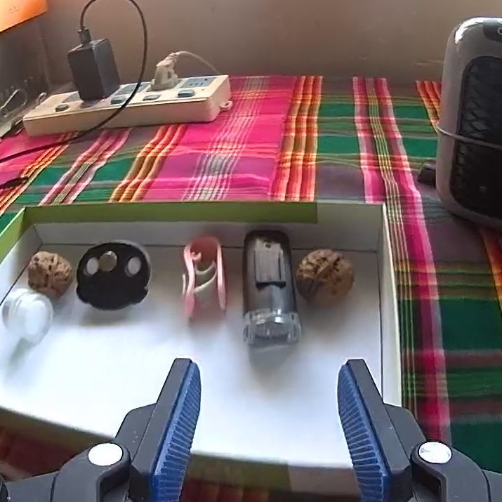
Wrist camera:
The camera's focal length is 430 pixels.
Can you tell whether the walnut at 324,277 is broader than 1.5 cm? Yes
Checking: how far is the walnut at 324,277 from my camera right now, in centimeters? Leave out the unit. 21.3
